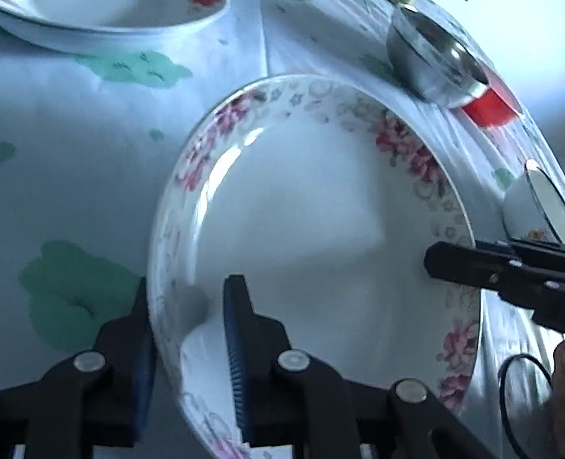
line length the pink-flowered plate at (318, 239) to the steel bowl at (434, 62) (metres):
0.249
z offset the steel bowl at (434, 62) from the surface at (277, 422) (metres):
0.246
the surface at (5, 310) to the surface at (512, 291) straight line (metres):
0.220
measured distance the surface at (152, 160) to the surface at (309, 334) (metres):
0.107
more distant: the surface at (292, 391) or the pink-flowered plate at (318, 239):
pink-flowered plate at (318, 239)
